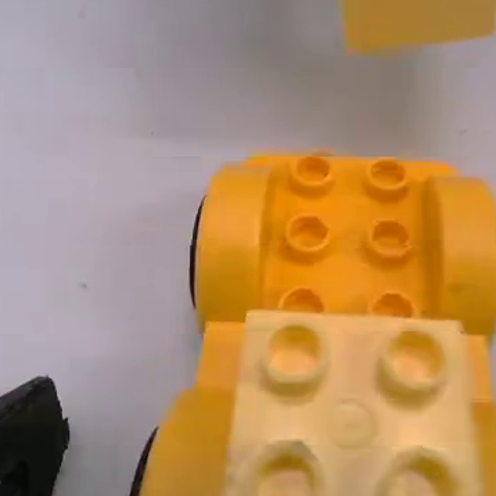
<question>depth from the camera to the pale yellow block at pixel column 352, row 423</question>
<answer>2.8 inches</answer>
